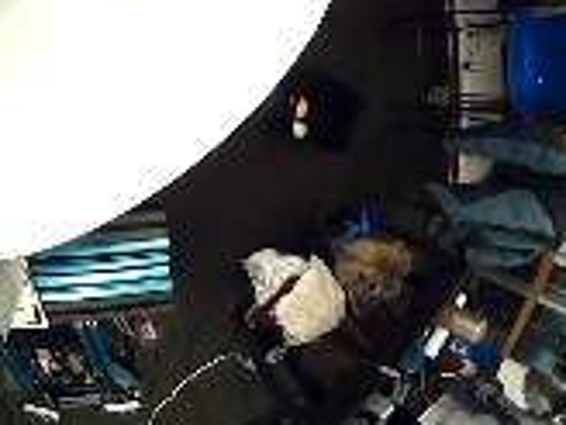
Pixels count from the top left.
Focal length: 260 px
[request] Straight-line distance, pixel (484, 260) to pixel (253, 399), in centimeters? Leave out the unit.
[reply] 167.8
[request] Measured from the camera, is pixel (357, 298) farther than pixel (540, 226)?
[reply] yes
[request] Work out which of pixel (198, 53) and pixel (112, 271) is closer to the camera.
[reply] pixel (198, 53)
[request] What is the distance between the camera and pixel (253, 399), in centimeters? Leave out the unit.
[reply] 158.9
